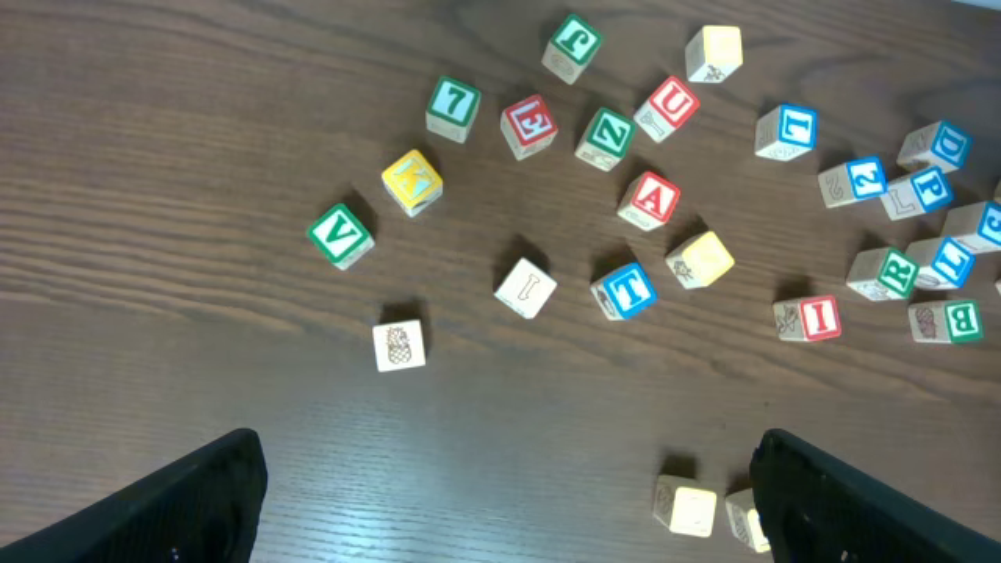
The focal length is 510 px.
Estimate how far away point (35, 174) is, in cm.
33.7
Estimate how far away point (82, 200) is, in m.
0.339
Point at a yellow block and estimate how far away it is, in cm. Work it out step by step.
Position in the image: (707, 257)
Endpoints: (695, 241), (720, 276)
Size in pixels = √((720 - 695)² + (276 - 241)²) = 43 px
Real size ≈ 3.1 cm
Depth = focal length · real size / size in pixels = 510 · 3.1 / 43 = 36.8 cm
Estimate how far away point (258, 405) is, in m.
0.342
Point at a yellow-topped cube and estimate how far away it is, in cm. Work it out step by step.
Position in the image: (412, 180)
Endpoints: (397, 162), (429, 203)
Size in pixels = √((429 - 397)² + (203 - 162)²) = 52 px
Real size ≈ 3.4 cm
Depth = focal length · real size / size in pixels = 510 · 3.4 / 52 = 33.3 cm
